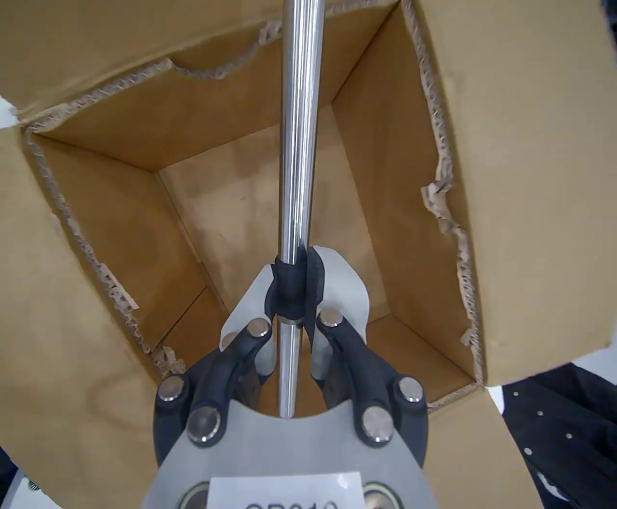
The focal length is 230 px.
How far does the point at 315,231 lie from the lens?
11.85 inches

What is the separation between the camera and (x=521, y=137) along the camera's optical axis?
14.5 cm

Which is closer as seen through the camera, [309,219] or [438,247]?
[309,219]

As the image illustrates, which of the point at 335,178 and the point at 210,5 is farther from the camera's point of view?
the point at 335,178

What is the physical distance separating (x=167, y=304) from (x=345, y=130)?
0.250 metres

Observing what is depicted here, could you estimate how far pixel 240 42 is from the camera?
12.1 centimetres

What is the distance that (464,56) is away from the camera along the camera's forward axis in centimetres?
13.2

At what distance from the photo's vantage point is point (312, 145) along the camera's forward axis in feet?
0.316

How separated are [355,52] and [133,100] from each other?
0.530ft

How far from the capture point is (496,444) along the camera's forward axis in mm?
192

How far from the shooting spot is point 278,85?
178 millimetres

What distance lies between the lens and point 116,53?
10.3cm

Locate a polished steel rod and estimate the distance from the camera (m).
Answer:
(298, 144), 0.093 m

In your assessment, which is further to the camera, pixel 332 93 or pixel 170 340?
pixel 332 93

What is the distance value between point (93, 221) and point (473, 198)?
25.4 centimetres

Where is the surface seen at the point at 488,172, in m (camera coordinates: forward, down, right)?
(0.152, -0.055, 0.126)

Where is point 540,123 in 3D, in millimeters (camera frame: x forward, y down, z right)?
(141, -88, 159)

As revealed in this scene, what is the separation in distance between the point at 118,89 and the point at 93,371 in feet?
0.543
